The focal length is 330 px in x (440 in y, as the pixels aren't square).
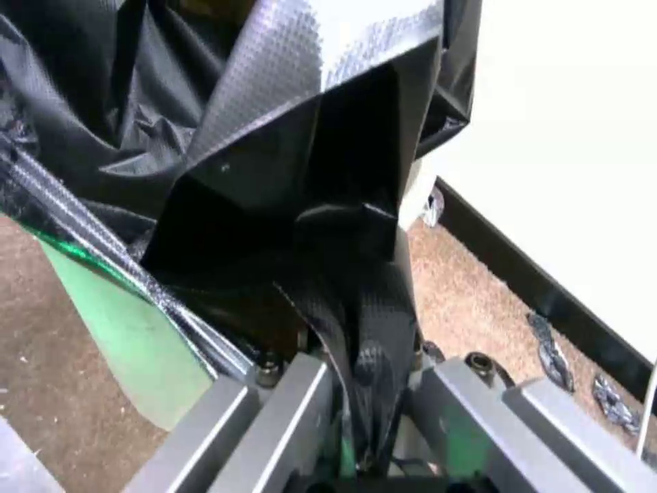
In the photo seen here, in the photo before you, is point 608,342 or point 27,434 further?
point 608,342

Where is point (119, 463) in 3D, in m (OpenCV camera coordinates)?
(-0.199, 0.155, 0.317)

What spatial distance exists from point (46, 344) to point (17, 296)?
55mm

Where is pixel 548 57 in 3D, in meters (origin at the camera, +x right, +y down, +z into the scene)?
(0.273, -0.176, 0.406)

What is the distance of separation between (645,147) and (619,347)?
25.6 cm

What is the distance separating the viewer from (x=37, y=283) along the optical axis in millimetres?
363

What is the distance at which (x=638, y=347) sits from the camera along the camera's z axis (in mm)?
507

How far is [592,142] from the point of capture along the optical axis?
1.384 ft

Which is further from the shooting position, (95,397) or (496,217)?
(496,217)

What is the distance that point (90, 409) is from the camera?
329 millimetres

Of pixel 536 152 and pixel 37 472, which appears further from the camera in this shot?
pixel 536 152

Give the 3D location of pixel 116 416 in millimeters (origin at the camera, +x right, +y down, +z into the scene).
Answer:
(-211, 127, 332)

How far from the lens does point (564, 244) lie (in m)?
0.499

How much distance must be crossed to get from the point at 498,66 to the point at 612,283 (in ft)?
0.977

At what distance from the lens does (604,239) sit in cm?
46.6

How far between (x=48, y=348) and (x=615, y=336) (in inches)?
29.95

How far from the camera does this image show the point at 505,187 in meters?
0.510

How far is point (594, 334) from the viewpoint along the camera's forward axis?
53.1 cm

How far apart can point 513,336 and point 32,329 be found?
2.057ft

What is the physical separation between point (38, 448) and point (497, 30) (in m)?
0.606

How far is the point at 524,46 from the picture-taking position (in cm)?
41.5
